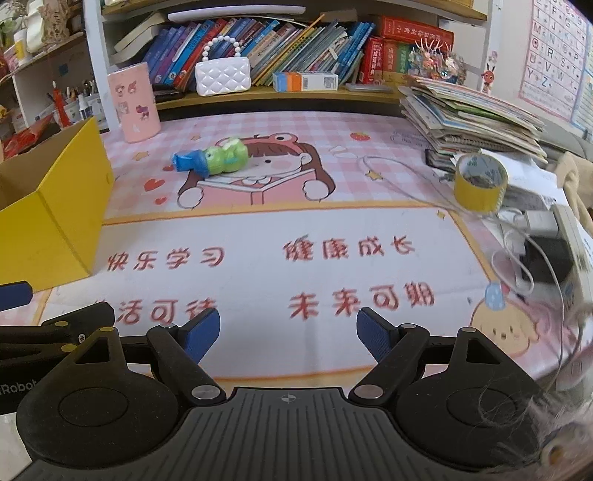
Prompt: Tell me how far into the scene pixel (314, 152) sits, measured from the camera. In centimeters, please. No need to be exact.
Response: Roughly 42 cm.

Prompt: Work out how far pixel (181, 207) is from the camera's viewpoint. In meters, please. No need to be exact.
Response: Roughly 0.32 m.

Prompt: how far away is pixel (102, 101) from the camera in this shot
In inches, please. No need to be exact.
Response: Roughly 20 in.

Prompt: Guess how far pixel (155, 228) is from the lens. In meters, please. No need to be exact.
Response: Roughly 0.30 m.

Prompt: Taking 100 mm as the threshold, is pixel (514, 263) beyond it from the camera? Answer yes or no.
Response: Yes.

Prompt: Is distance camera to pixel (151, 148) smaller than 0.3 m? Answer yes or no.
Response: No.

